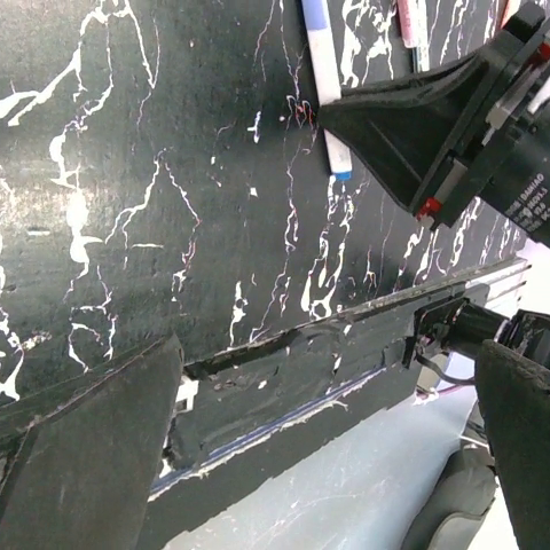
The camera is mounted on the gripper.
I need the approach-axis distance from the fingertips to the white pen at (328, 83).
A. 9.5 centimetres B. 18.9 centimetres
B
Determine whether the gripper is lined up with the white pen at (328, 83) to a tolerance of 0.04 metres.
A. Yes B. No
A
